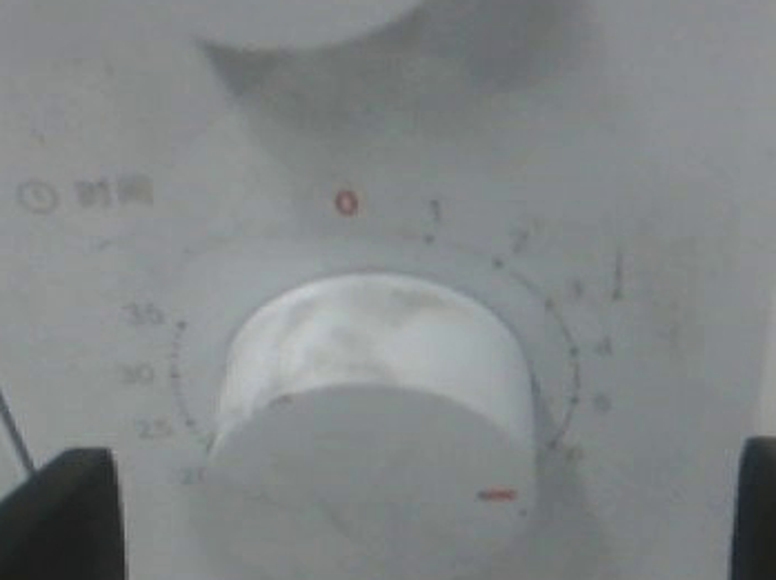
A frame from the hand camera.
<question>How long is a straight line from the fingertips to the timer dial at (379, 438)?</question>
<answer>Right now, the timer dial at (379, 438) is 0.5 inches from the gripper tips.</answer>
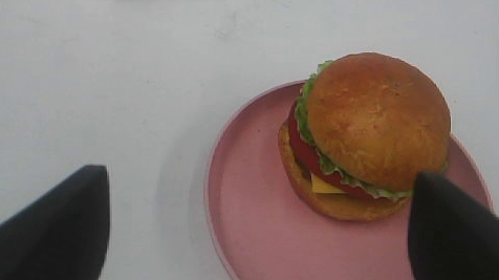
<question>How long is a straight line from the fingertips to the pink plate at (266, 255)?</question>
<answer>Right now, the pink plate at (266, 255) is 9.3 inches from the gripper tips.</answer>
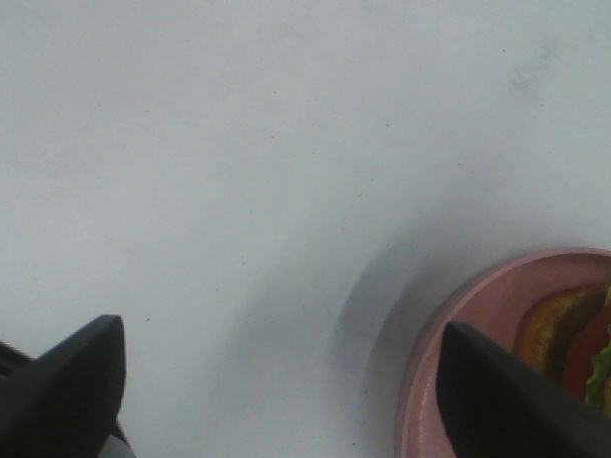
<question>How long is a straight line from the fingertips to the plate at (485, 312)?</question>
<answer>Right now, the plate at (485, 312) is 6.9 inches from the gripper tips.</answer>
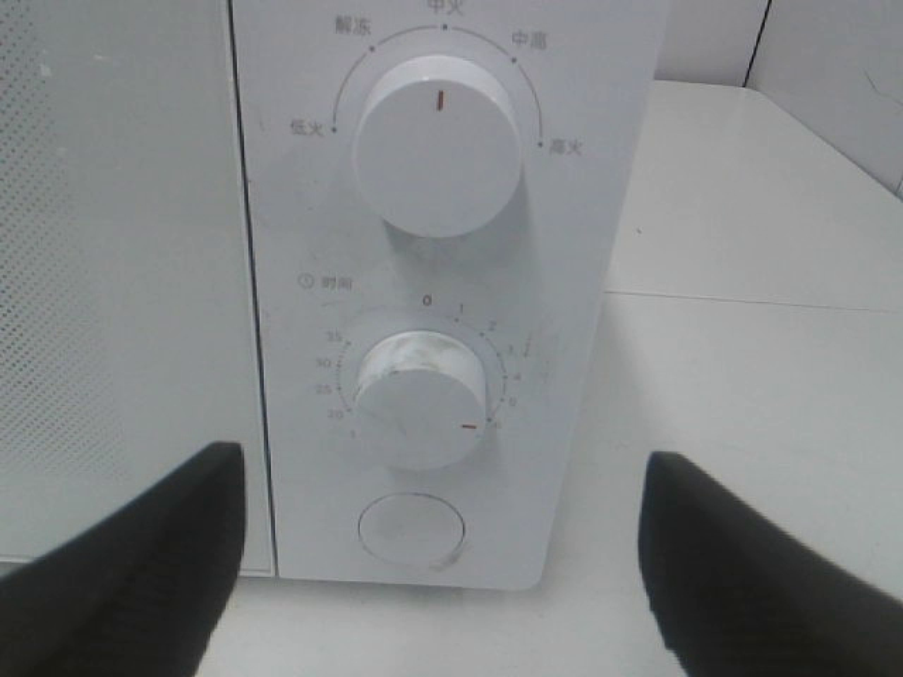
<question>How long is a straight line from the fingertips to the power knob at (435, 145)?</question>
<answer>Right now, the power knob at (435, 145) is 2.9 inches from the gripper tips.</answer>
